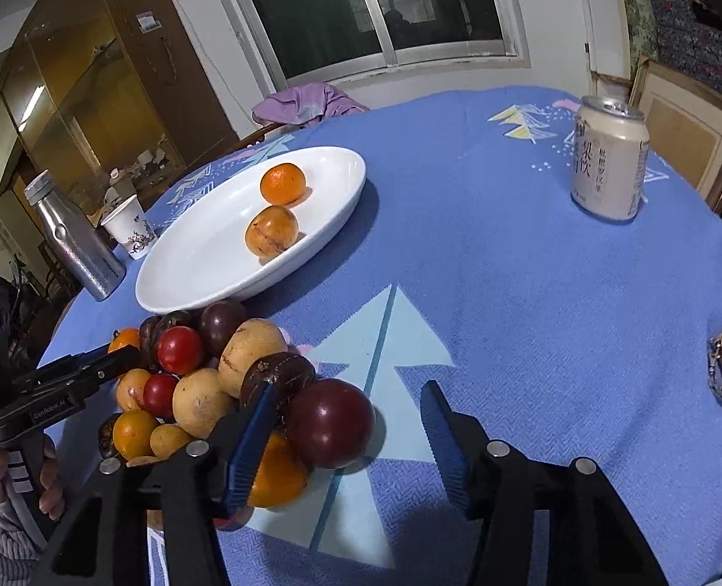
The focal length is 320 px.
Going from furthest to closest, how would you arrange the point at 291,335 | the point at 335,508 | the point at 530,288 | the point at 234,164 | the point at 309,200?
the point at 234,164 → the point at 309,200 → the point at 291,335 → the point at 530,288 → the point at 335,508

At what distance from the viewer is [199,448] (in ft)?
0.221

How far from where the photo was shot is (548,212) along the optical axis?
21.6 cm

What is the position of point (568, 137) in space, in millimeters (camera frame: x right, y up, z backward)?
(253, 192, -287)

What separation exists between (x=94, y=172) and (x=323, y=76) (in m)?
1.500

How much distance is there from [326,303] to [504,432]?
137mm

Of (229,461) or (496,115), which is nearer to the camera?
(229,461)

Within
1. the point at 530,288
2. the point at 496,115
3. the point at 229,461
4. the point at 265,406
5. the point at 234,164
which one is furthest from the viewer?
the point at 234,164

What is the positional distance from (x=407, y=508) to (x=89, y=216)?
79.71 inches

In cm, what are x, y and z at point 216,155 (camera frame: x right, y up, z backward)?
(-64.0, 62.5, -121.2)

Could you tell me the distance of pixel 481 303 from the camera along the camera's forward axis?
0.582 ft

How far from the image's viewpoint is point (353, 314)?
19.9cm

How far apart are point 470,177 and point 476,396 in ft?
0.706

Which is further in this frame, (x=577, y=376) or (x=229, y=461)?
(x=577, y=376)

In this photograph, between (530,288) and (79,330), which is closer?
(530,288)

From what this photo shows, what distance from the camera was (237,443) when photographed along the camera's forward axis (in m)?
0.074

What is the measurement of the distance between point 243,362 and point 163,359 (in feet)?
0.198

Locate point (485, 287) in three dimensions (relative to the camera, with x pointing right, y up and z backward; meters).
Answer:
(0.077, 0.004, -0.185)

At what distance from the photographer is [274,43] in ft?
3.705

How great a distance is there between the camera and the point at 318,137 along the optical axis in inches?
18.36

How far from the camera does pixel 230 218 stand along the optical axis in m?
0.352

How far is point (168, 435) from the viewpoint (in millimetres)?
141

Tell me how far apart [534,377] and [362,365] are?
0.093 metres
